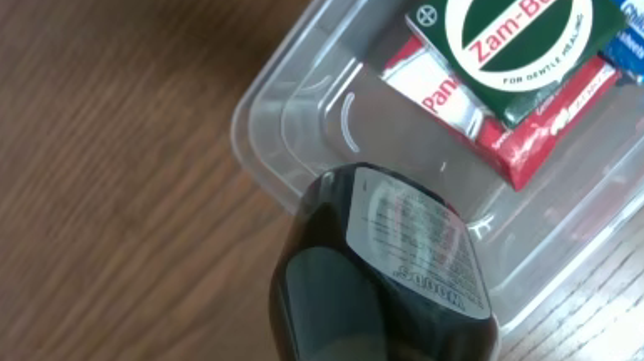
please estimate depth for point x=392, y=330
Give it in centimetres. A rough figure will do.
It's 9 centimetres away.

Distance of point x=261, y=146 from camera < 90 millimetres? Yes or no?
no

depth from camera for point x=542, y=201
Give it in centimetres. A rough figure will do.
Its depth is about 28 centimetres.

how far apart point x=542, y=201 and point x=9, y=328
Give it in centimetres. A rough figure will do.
That's roughly 33 centimetres.

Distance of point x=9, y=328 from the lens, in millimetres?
349 millimetres from the camera.

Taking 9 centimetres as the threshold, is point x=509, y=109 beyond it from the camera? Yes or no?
yes

